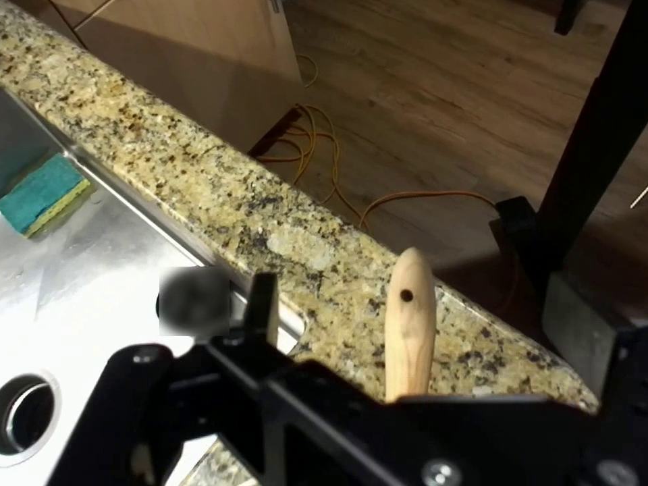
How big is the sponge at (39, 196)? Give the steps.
Real span ≈ 11.1 cm
Edges: (9, 223), (74, 167)
Apparent span = √((74 − 9)² + (223 − 167)²) = 86 px
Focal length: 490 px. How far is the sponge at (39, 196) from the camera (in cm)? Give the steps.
Depth = focal length × real span ÷ apparent span = 490 × 11.1 ÷ 86 = 63.2 cm
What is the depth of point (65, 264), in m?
0.66
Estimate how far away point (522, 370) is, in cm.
35.8
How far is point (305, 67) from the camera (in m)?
1.70
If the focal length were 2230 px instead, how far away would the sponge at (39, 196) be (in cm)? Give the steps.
Depth = focal length × real span ÷ apparent span = 2230 × 11.1 ÷ 86 = 287.8 cm
